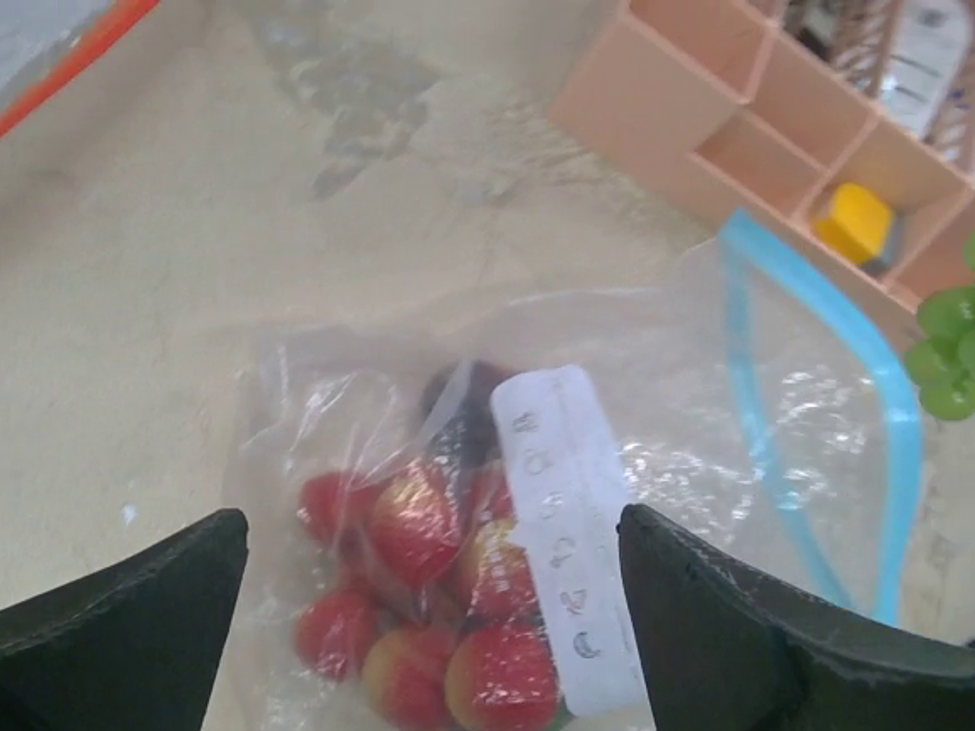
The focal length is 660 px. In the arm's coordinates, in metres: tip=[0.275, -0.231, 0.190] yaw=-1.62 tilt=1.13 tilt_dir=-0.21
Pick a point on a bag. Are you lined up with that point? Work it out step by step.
Bag: at (434, 640)
Going straight down, the gripper lands at: (325, 557)
Gap right in the picture ≈ 0.030 m
Gap up in the picture ≈ -0.033 m
Picture right, in the arm's axes = (cos(yaw), sin(yaw)) = (cos(-1.62), sin(-1.62)) = (-0.049, -0.999)
Picture up, in the arm's axes = (-sin(yaw), cos(yaw)) = (0.999, -0.049)
Move = gap right × picture right + gap up × picture up = 0.030 × (-0.049, -0.999) + (-0.033) × (0.999, -0.049) = (-0.034, -0.028) m
New position = tip + move = (0.275, -0.231) + (-0.034, -0.028) = (0.241, -0.259) m
Length of the move = √((-0.034)² + (-0.028)²) = 0.044 m
Lined up (within 0.02 m)? 0.044 ≥ 0.02, so no
